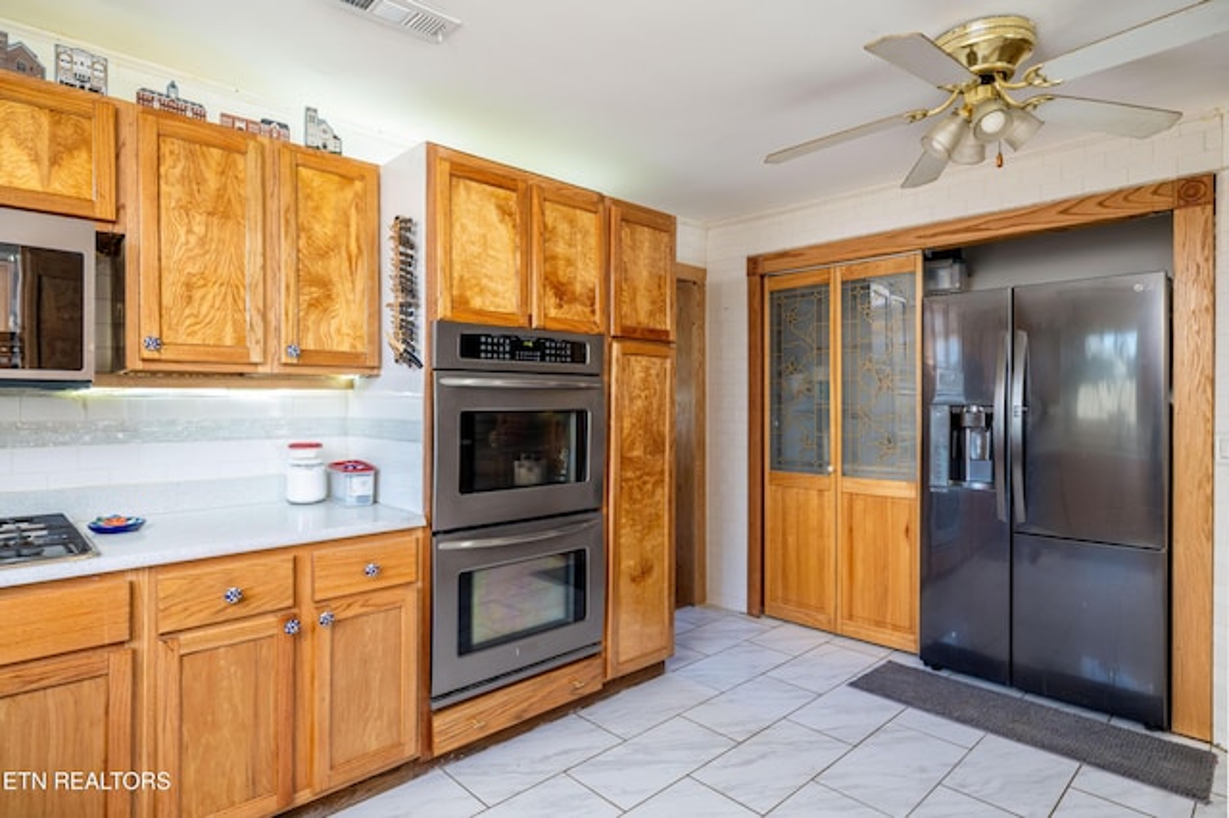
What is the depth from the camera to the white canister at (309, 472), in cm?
270.3
